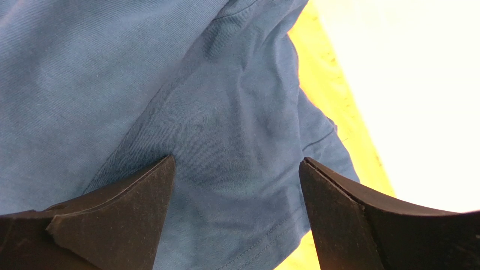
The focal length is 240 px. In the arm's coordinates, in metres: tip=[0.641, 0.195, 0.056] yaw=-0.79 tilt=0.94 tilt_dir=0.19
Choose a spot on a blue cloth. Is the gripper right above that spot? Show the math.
Blue cloth: pixel (144, 80)
Going straight down, the gripper lands at: (223, 157)
Error right in the picture ≈ -0.048 m
Error up in the picture ≈ 0.049 m
Picture right, in the arm's axes = (cos(yaw), sin(yaw)) = (cos(-0.79), sin(-0.79)) = (0.704, -0.710)
Picture up, in the arm's axes = (-sin(yaw), cos(yaw)) = (0.710, 0.704)
Move = error right × picture right + error up × picture up = -0.048 × (0.704, -0.710) + 0.049 × (0.710, 0.704) = (0.001, 0.069) m
Target = tip + move = (0.641, 0.195) + (0.001, 0.069) = (0.642, 0.264) m
Length of the move = √(0.001² + 0.069²) = 0.069 m
Lined up (within 0.02 m)? 0.069 ≥ 0.02, so no
